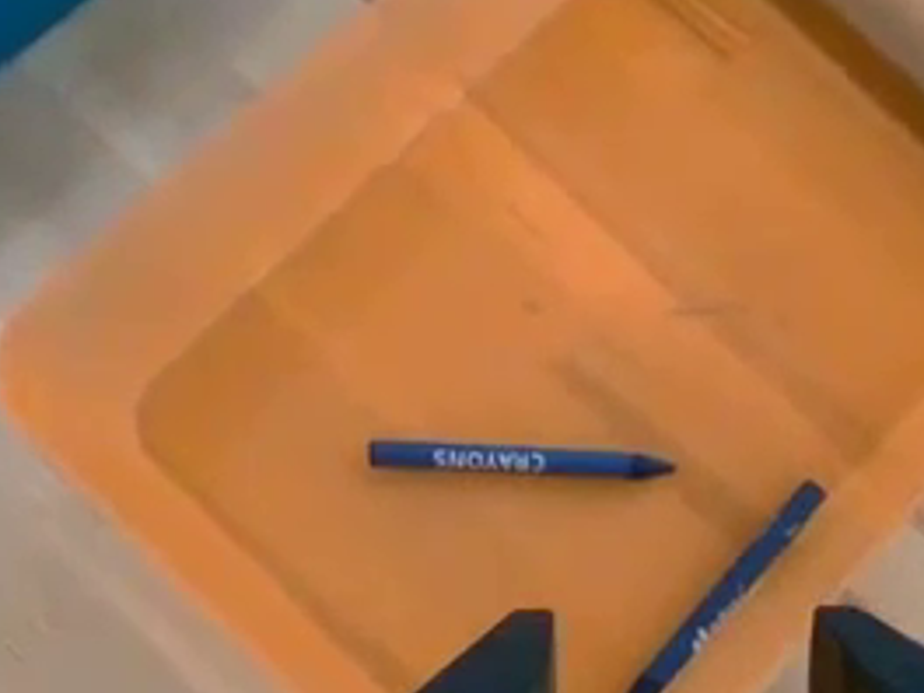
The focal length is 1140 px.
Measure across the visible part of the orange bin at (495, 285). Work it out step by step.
True span ≈ 19.5 cm
Opposite edges: (327, 46), (873, 548)
Span in the image = √((873 - 327)² + (548 - 46)²) = 742 px
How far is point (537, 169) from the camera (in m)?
0.350
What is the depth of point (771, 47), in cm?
36.2
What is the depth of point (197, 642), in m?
0.319
